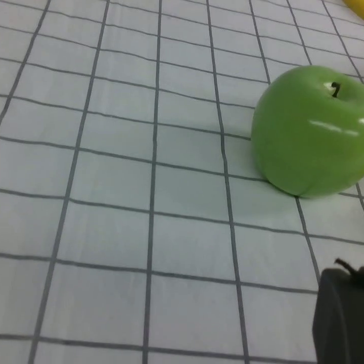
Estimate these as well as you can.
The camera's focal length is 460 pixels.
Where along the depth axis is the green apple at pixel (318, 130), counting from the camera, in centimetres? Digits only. 25.6
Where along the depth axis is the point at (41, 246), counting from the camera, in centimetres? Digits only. 22.8
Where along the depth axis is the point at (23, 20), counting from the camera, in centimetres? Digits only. 36.1
